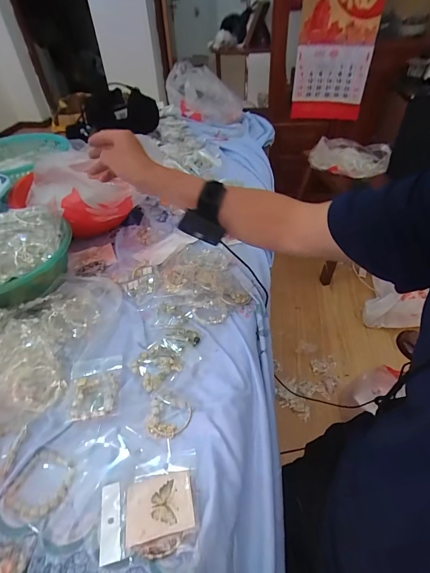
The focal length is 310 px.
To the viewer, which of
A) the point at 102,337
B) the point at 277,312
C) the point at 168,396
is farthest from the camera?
the point at 277,312

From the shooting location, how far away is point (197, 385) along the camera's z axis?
1.413 ft

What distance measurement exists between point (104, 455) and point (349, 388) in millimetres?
931

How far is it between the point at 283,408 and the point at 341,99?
5.362 feet

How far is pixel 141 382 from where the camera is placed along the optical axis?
17.31 inches

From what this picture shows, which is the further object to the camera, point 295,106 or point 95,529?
point 295,106

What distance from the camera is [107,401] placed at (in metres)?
0.412

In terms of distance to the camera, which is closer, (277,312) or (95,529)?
(95,529)

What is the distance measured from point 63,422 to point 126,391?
8.3 centimetres

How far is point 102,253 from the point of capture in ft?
2.218

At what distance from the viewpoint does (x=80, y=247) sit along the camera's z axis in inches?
26.69

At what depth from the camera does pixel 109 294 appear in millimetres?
564

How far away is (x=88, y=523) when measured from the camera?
1.064ft

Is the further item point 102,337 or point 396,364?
point 396,364

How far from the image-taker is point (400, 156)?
56.92 inches

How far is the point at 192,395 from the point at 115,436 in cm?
10.5

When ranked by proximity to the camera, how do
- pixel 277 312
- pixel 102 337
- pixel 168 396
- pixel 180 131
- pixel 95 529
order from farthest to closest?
pixel 277 312 > pixel 180 131 > pixel 102 337 > pixel 168 396 > pixel 95 529

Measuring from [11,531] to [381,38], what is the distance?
2.093m

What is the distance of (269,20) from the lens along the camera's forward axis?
6.054 ft

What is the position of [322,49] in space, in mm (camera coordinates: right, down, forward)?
(536, -1176, 1558)

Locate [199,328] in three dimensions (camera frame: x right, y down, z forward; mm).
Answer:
(-25, 68, 504)

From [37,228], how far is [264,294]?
417 mm

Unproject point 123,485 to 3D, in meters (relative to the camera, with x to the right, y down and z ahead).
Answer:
(-0.101, 0.219, 0.346)
